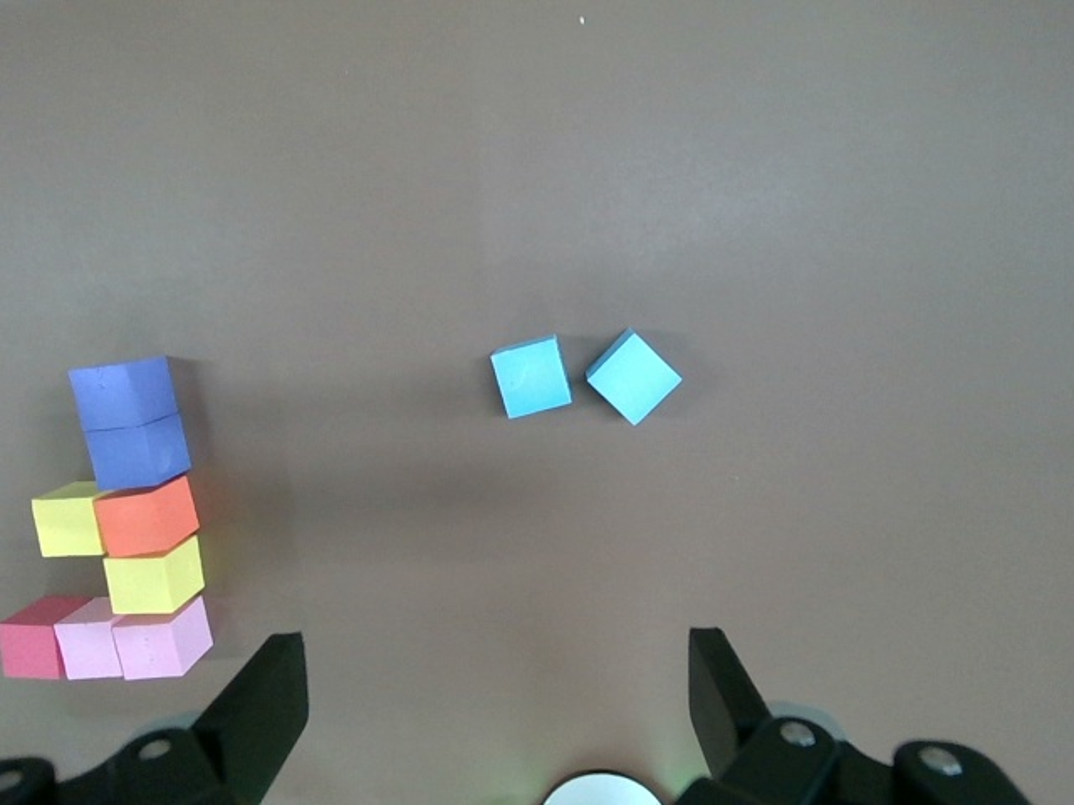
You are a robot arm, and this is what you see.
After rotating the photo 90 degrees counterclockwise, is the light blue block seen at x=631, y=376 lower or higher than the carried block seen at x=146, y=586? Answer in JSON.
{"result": "higher"}
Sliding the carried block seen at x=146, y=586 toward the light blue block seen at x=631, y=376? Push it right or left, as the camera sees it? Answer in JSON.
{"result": "right"}
